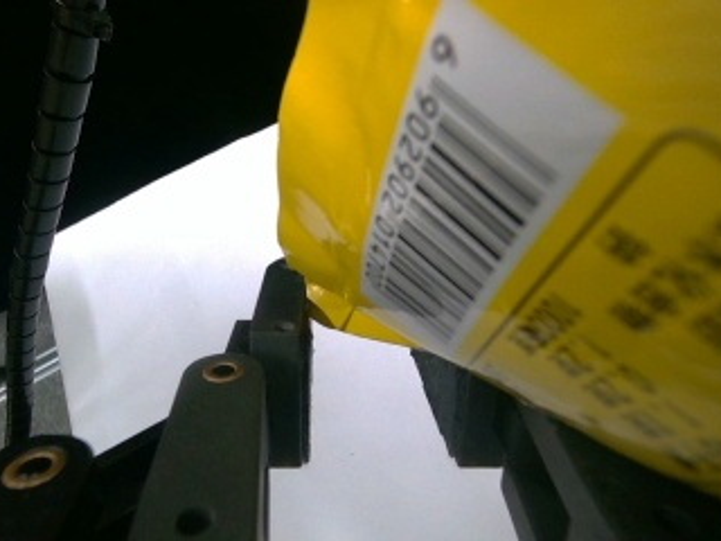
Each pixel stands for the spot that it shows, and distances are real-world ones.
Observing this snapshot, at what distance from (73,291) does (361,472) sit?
0.237m

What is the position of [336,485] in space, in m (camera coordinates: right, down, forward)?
(-0.011, 0.094, 0.212)

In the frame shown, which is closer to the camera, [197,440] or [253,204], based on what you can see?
[197,440]

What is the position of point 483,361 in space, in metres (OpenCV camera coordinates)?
(0.020, 0.015, 0.081)

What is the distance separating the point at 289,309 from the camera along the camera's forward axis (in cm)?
8.8

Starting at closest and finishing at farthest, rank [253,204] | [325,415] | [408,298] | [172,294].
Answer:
1. [408,298]
2. [325,415]
3. [172,294]
4. [253,204]

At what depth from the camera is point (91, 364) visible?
0.280m

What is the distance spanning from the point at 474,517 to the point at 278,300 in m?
0.151

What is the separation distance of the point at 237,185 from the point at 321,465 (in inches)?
8.75

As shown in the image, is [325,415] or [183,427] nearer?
[183,427]

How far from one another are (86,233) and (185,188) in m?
0.083

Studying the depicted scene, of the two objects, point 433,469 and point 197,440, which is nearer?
point 197,440

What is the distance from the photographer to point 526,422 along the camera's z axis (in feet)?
0.236

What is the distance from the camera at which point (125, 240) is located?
1.143 ft

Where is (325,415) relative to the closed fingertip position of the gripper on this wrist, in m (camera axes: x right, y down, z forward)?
(-0.018, 0.063, 0.122)

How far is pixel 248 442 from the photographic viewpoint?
0.198 feet

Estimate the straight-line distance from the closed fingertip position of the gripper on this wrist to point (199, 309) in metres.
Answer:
0.205

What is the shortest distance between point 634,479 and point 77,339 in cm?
31.7

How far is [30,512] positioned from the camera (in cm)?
5.2

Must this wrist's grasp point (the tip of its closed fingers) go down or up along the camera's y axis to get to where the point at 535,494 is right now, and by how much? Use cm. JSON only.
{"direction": "down", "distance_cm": 2.6}

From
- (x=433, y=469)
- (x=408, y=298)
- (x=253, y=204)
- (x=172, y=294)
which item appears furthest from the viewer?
(x=253, y=204)

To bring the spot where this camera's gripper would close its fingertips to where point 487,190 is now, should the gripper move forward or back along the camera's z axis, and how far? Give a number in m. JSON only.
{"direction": "back", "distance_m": 0.052}

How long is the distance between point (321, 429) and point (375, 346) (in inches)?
2.00

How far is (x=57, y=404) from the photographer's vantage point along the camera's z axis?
3.430ft

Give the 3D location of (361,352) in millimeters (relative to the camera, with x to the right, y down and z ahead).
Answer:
(0, 42, 254)

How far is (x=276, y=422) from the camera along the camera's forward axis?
84mm

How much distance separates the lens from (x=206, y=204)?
0.357 m
